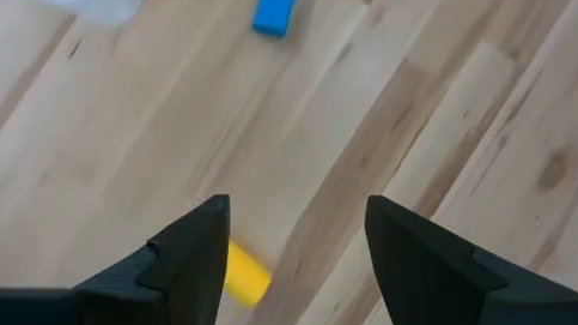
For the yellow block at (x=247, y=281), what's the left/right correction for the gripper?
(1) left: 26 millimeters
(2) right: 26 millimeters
1
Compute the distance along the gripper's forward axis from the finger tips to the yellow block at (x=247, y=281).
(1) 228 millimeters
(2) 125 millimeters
2
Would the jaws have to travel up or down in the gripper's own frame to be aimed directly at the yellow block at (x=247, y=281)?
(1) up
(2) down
2
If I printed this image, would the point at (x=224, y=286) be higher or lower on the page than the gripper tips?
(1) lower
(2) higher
1
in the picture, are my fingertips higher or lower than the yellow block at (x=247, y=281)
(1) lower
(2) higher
2
